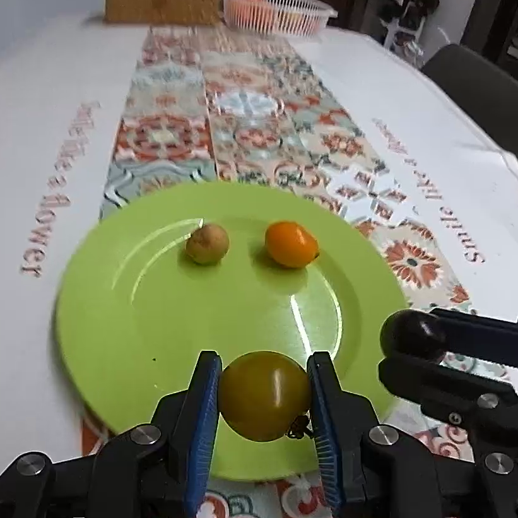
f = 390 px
If the small tan fruit at x=207, y=244 were picked up and set down right beside the yellow-green tomato at x=265, y=394, would it have moved mostly toward the camera or away from the camera?
toward the camera
To put the green plate at x=142, y=341 dead centre, is aiming the camera a bit more to the left the correct fix?
yes
